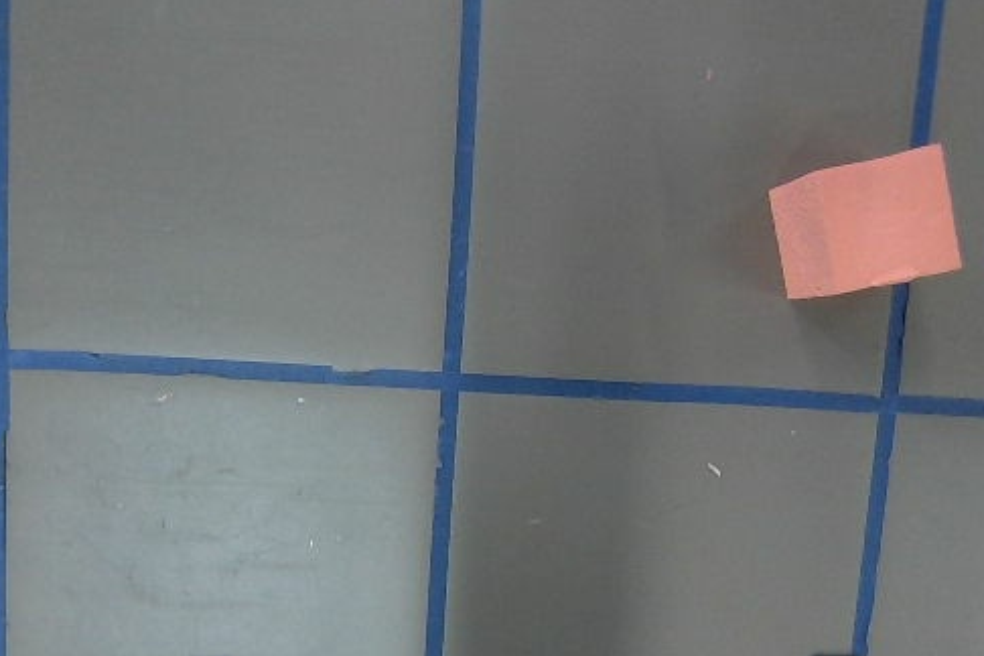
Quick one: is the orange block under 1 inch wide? no
